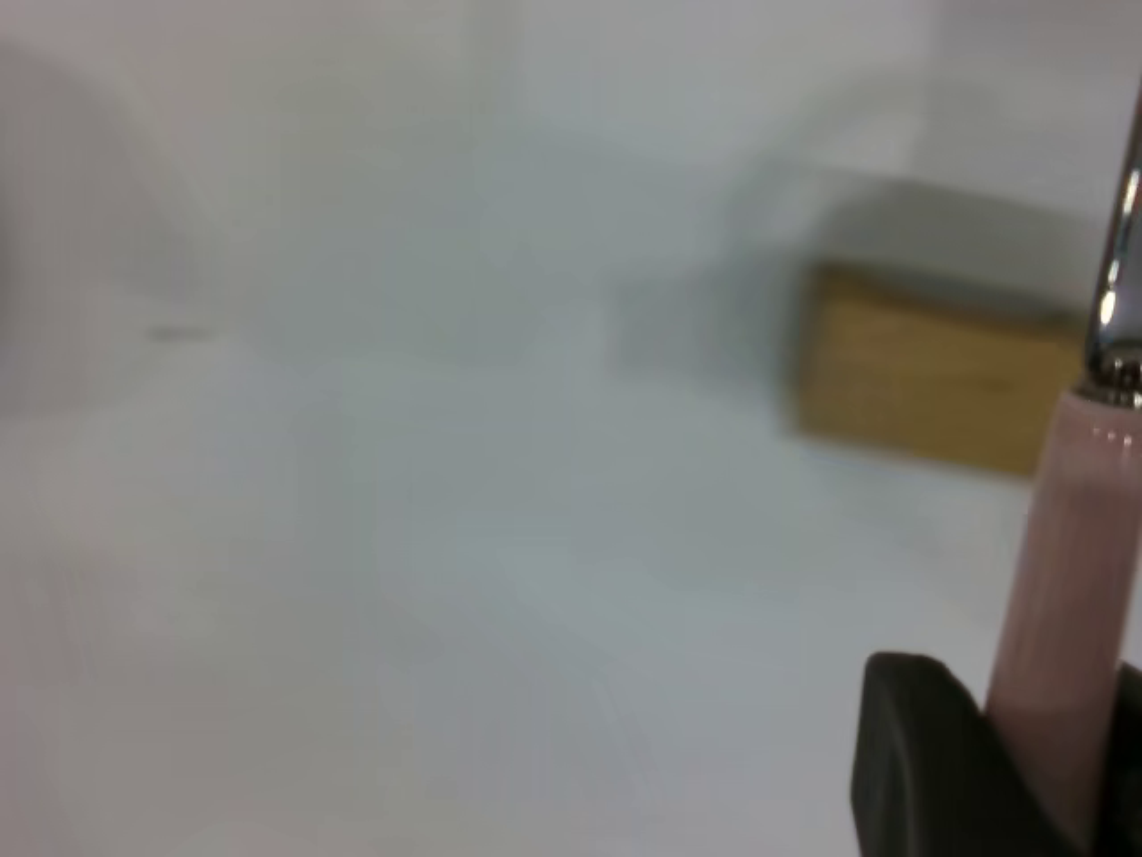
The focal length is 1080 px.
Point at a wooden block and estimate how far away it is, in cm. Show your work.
Location: (905, 374)
Edge pixels: (920, 456), (951, 307)
Apparent span = √((951 - 920)² + (456 - 307)²) = 152 px
Physical span ≈ 2.9 cm
Distance from the camera = focal length × physical span / apparent span = 1080 × 2.9 / 152 = 20.6 cm
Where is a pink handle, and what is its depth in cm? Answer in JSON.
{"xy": [1060, 643], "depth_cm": 10.8}
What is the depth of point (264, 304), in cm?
24.5
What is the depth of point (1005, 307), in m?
0.221
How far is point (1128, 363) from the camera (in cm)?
10.9
